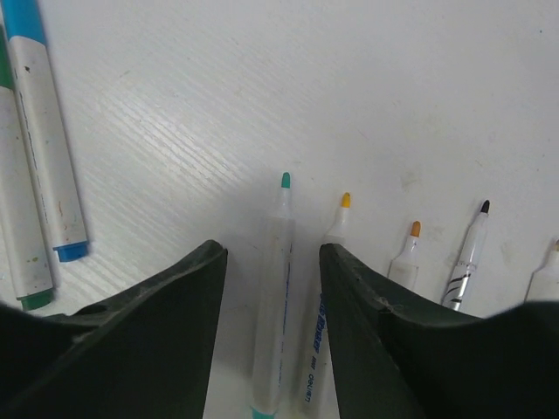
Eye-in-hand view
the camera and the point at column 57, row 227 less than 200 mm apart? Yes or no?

Yes

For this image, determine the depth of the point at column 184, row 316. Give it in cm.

~8.7 cm

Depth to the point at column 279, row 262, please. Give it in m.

~0.159 m

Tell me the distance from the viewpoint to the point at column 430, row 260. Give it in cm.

~16.9 cm

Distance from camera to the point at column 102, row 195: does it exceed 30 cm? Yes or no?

No

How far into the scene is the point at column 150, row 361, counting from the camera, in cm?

~6.4 cm

